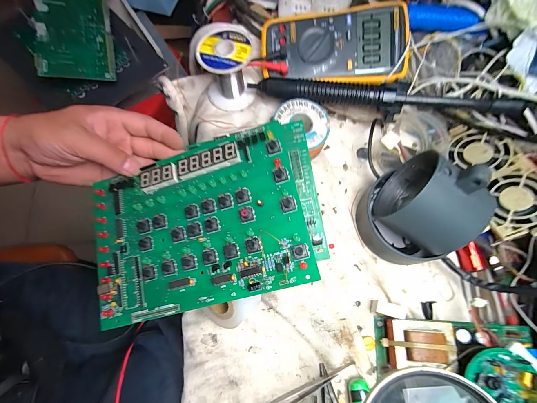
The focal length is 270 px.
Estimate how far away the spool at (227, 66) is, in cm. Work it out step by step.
Edge pixels: (225, 22), (225, 111)
True size ≈ 10.9 cm
Size in the image = 111 - 22 = 89 px
Depth = focal length * true size / size in the image = 270 * 10.9 / 89 = 33.1 cm
